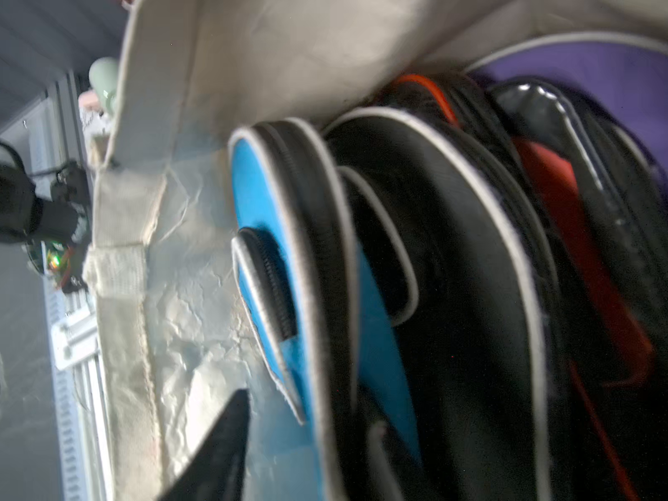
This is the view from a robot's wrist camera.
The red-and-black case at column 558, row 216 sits 11.8 cm from the camera.
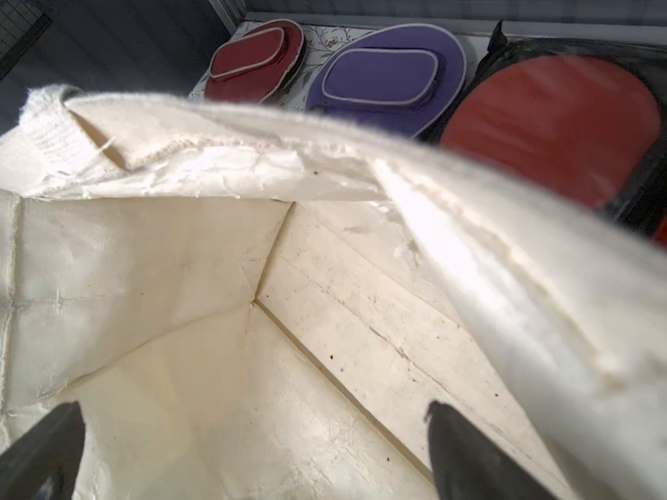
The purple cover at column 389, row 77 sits 46.9 cm from the camera.
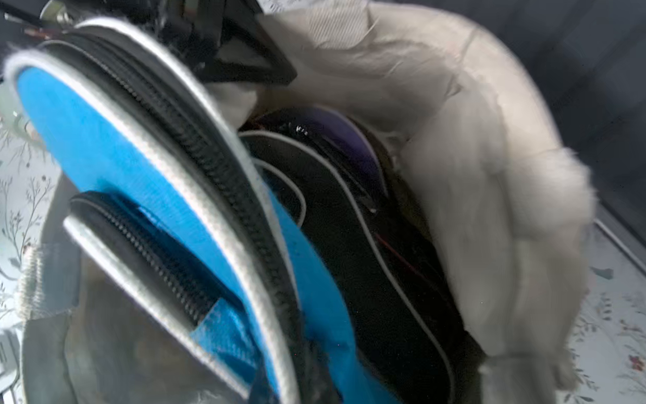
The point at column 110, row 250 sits 10.2 cm from the camera.
